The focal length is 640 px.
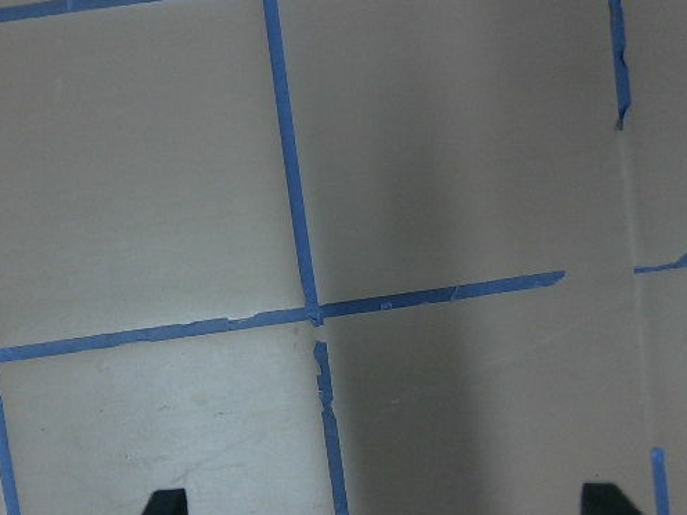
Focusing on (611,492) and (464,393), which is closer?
(611,492)

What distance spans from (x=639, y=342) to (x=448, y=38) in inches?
10.43

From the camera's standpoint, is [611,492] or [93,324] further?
[93,324]

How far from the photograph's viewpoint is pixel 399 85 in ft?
1.516

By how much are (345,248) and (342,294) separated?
0.034 m

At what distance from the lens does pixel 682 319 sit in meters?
0.481

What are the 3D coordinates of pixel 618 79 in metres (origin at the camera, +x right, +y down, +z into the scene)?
(0.199, -0.129, 0.468)

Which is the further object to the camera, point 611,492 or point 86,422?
point 86,422

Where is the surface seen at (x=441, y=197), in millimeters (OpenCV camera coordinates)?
(71, -44, 468)

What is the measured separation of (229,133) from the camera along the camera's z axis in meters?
0.459

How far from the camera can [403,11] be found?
1.507ft

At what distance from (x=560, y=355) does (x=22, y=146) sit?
16.50 inches

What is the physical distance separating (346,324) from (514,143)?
180 mm

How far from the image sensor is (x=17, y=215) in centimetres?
45.6

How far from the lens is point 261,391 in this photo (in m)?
0.471

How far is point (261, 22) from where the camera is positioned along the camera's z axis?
17.93 inches

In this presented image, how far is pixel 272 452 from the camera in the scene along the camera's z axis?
0.474m

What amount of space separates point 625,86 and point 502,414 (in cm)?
25.6

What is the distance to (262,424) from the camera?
472 millimetres

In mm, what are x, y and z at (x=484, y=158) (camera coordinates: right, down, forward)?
(102, -72, 468)

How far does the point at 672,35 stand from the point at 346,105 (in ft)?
0.791
